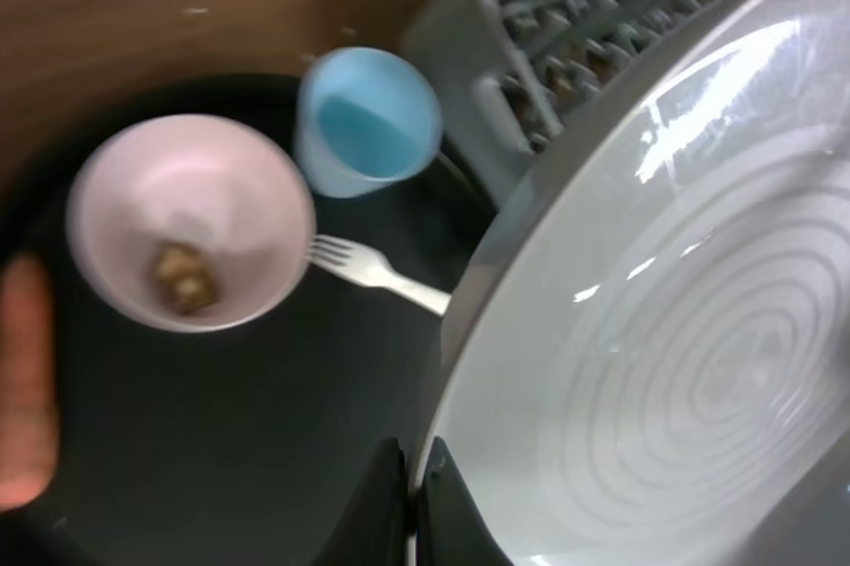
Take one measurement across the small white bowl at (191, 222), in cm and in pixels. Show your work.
Real span ~ 12.1 cm
Edges: (190, 115), (190, 332)
Span in pixels = 332 - 115 = 217 px
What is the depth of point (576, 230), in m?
0.091
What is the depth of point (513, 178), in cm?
36.5
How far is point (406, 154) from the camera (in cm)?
31.4
